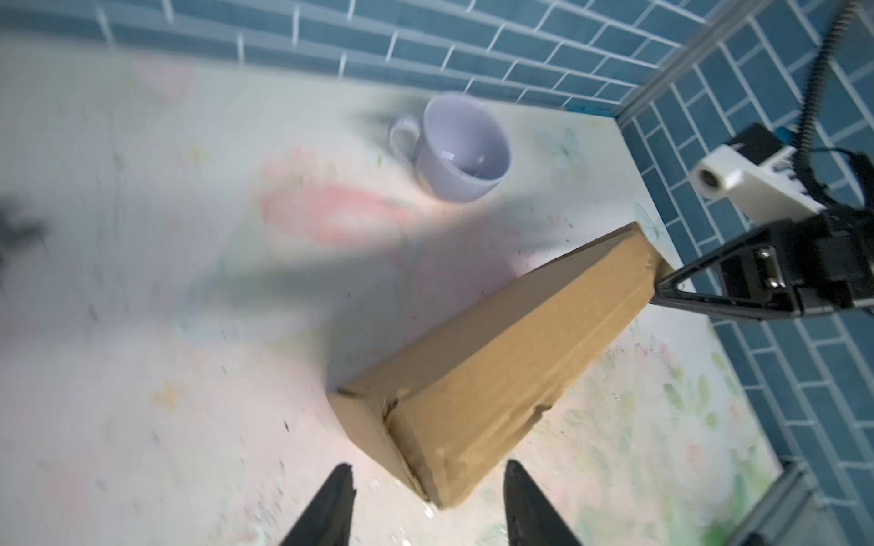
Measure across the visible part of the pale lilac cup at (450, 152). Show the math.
Physical size ≈ 12.5 cm
Edges: (417, 179), (494, 118)
Apparent size = sqrt((494 - 417)^2 + (179 - 118)^2) = 98 px
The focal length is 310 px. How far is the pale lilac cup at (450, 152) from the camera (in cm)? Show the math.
Depth = focal length * physical size / apparent size = 310 * 12.5 / 98 = 39.5 cm
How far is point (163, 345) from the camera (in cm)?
25.0
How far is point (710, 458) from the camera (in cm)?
47.4
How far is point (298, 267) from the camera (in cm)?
30.9
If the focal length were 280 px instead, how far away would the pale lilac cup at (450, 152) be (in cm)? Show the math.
Depth = focal length * physical size / apparent size = 280 * 12.5 / 98 = 35.7 cm
